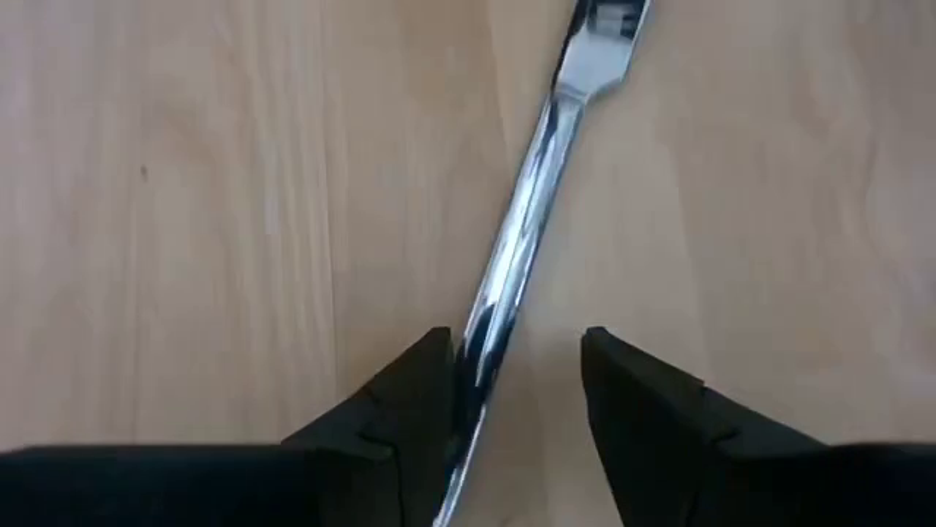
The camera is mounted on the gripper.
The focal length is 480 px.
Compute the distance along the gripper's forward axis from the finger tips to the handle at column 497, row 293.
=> 1.5 centimeters.
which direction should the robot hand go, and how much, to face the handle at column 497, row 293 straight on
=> Left by 0.4 centimeters; up by 0.7 centimeters.
